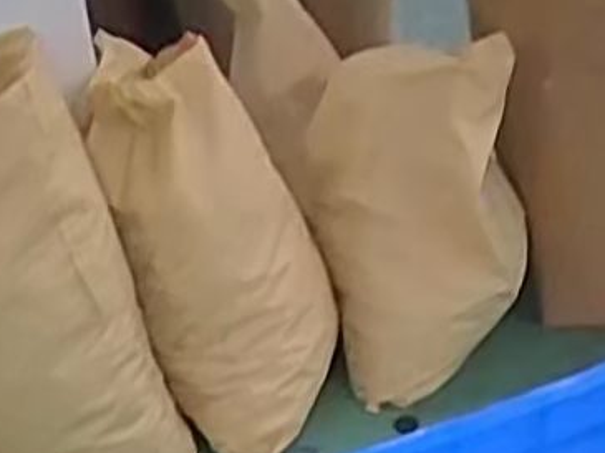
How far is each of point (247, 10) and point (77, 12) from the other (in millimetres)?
611

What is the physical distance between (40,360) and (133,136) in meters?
0.37

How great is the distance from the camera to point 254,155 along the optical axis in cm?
202.2

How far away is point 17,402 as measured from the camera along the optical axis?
167.5cm

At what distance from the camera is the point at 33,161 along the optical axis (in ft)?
5.13

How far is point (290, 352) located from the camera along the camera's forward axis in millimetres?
1764

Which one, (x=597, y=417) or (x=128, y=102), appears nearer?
(x=597, y=417)

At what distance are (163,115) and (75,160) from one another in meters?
0.15

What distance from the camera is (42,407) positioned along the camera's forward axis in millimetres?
1682

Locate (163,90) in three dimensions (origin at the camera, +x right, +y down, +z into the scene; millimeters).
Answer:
(-208, -202, 1742)

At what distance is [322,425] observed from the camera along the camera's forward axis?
1.75m

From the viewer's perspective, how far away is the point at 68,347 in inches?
64.84

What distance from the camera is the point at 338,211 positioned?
1973 millimetres

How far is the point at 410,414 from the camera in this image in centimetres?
179.8

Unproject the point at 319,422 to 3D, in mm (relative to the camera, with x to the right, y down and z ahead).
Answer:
(25, 296, 1747)

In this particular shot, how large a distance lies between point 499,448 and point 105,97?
1138 millimetres

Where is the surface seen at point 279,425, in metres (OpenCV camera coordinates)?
(-0.034, 0.291, 1.687)

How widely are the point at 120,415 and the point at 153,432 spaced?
0.06 metres

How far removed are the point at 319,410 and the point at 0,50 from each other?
2.428 feet
